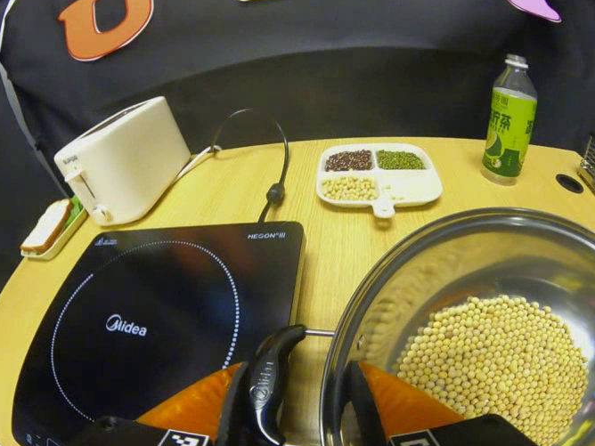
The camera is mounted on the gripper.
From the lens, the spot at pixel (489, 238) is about 174 mm away.
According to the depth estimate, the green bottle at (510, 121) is 271 mm from the camera.
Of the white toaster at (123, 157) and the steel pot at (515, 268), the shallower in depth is the steel pot.
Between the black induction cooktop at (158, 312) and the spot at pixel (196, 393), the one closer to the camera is the spot at pixel (196, 393).
